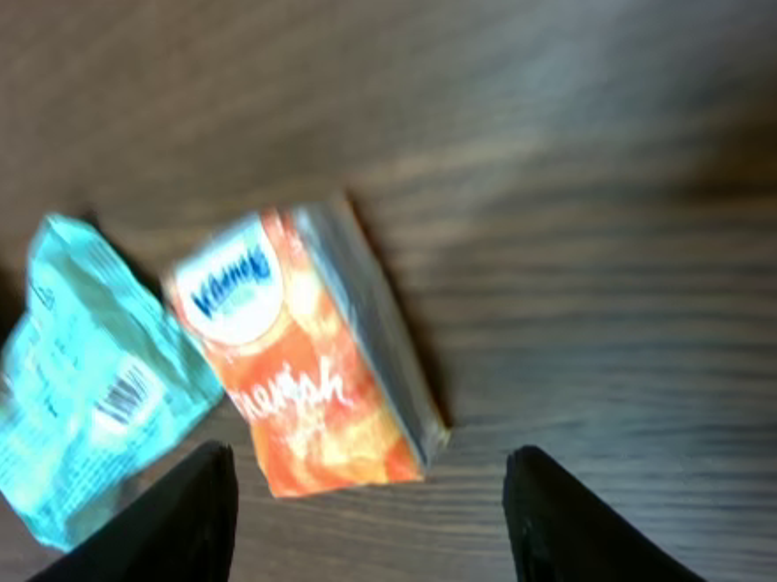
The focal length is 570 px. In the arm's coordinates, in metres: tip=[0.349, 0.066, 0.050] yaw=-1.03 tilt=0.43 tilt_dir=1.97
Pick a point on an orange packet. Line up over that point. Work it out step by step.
Orange packet: at (281, 298)
Going straight down, the gripper lands at: (474, 323)
Offset right in the picture: about -0.043 m
Offset up in the picture: about 0.007 m
Picture right, in the arm's axes = (cos(yaw), sin(yaw)) = (cos(-1.03), sin(-1.03)) = (0.515, -0.857)
Picture up, in the arm's axes = (-sin(yaw), cos(yaw)) = (0.857, 0.515)
Move = offset right * picture right + offset up * picture up = -0.043 * (0.515, -0.857) + 0.007 * (0.857, 0.515) = (-0.016, 0.040) m
Target = tip + move = (0.349, 0.066) + (-0.016, 0.040) = (0.333, 0.106) m
Length of the move = sqrt((-0.016)^2 + 0.040^2) = 0.043 m
Lined up before moving (within 0.02 m)? 0.043 >= 0.02, so no
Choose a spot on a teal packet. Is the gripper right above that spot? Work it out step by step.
Teal packet: at (108, 388)
Going straight down, the gripper lands at: (474, 323)
Offset right in the picture: about -0.113 m
Offset up in the picture: about -0.039 m
Picture right, in the arm's axes = (cos(yaw), sin(yaw)) = (cos(-1.03), sin(-1.03)) = (0.515, -0.857)
Picture up, in the arm's axes = (-sin(yaw), cos(yaw)) = (0.857, 0.515)
Move = offset right * picture right + offset up * picture up = -0.113 * (0.515, -0.857) + (-0.039) * (0.857, 0.515) = (-0.092, 0.077) m
Target = tip + move = (0.349, 0.066) + (-0.092, 0.077) = (0.257, 0.143) m
Length of the move = sqrt((-0.092)^2 + 0.077^2) = 0.120 m
Lined up (within 0.02 m)? 0.120 >= 0.02, so no
